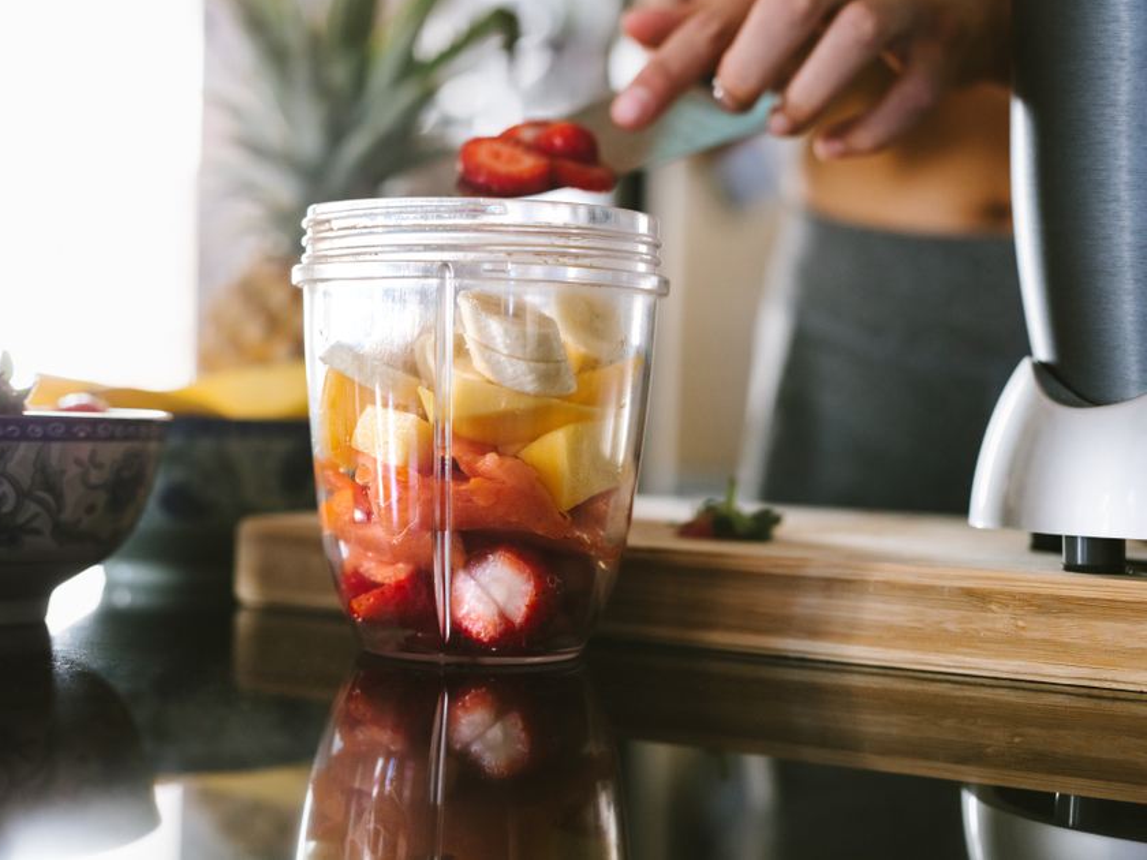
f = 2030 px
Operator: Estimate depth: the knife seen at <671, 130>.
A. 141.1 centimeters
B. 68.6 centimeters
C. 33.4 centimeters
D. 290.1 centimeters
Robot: B
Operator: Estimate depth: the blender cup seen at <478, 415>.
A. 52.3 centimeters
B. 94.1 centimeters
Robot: A
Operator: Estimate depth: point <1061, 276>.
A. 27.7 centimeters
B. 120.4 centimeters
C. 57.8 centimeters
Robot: C
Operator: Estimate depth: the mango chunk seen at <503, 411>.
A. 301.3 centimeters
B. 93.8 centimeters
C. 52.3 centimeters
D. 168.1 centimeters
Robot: C
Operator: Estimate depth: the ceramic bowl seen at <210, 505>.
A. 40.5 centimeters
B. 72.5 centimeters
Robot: B
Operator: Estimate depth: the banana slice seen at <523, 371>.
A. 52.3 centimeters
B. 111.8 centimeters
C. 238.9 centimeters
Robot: A
